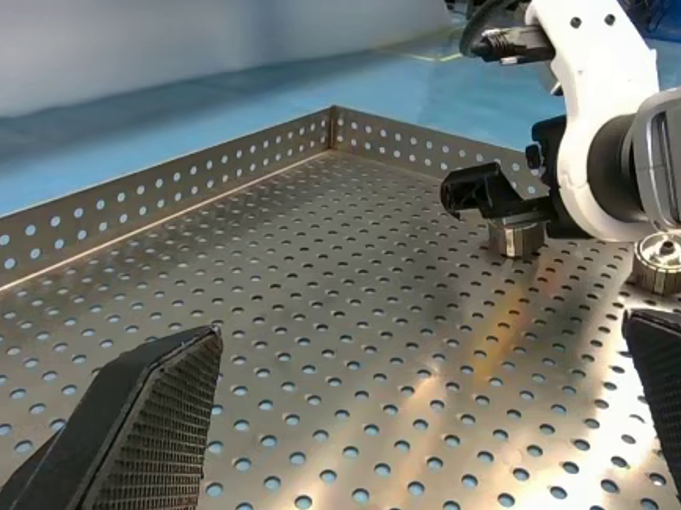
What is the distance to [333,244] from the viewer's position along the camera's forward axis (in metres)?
0.384

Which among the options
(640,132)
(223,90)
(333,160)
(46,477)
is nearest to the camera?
(46,477)

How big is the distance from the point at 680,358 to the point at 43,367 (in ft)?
0.878

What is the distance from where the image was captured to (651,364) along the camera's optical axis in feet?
0.314

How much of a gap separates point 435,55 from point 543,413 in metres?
0.730

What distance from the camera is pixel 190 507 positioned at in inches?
3.51

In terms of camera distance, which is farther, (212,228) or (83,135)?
(83,135)

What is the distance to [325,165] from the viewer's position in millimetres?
504

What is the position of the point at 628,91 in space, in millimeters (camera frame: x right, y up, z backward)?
(130, 74, -272)

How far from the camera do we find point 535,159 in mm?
324

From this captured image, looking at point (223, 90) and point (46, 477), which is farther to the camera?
point (223, 90)

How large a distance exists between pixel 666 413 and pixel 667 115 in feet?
0.556

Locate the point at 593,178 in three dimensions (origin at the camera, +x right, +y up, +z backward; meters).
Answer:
(0.113, 0.034, -0.271)

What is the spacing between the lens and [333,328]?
0.309 meters

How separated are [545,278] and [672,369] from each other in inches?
10.86

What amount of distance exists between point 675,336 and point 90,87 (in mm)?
657

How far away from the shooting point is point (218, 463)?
23.3 centimetres

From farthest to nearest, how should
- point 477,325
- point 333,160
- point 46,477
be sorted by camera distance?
point 333,160
point 477,325
point 46,477

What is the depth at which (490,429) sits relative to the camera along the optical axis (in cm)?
25.1

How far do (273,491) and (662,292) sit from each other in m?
0.247

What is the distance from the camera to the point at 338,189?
0.460 meters

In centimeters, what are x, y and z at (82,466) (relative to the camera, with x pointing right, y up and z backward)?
(-2.7, -2.3, -6.7)

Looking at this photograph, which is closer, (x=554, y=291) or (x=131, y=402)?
(x=131, y=402)
